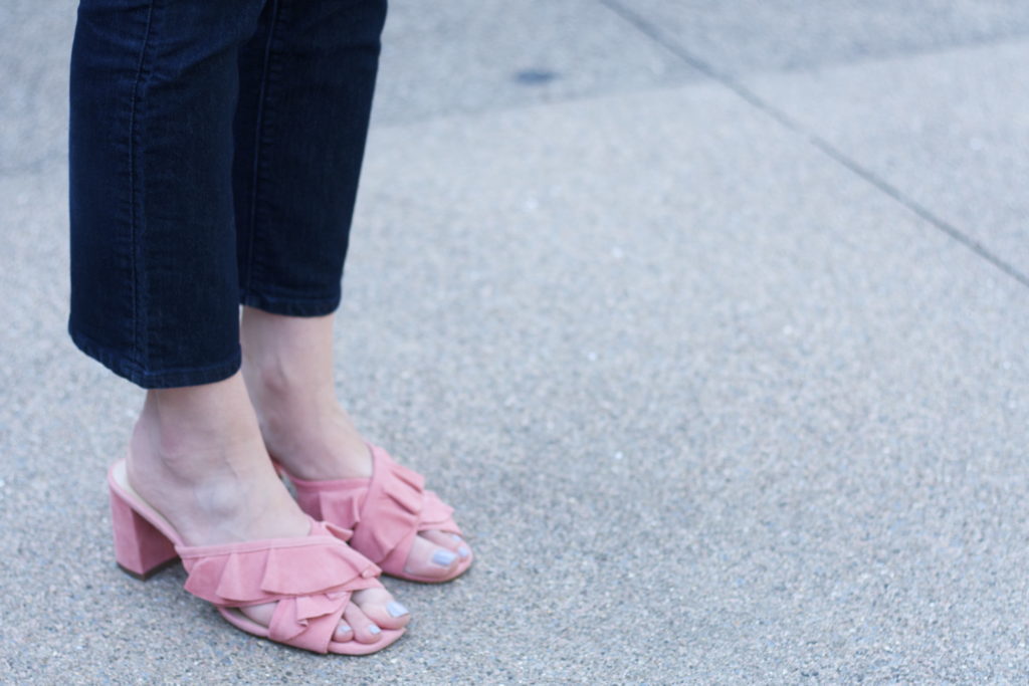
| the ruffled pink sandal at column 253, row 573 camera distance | 1.28 metres |
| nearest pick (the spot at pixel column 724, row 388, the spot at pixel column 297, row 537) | The spot at pixel column 297, row 537 |
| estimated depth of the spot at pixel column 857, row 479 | 1.51 metres |
